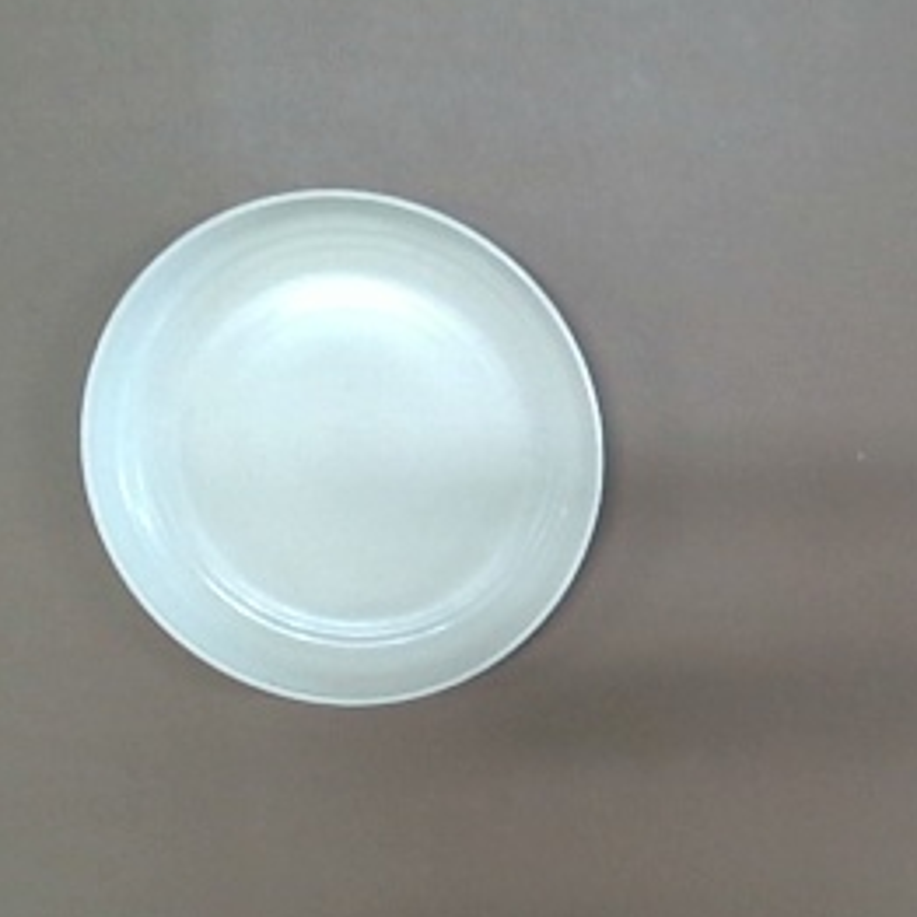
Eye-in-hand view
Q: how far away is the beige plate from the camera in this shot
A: 53.5 cm
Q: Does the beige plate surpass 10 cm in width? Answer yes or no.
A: Yes
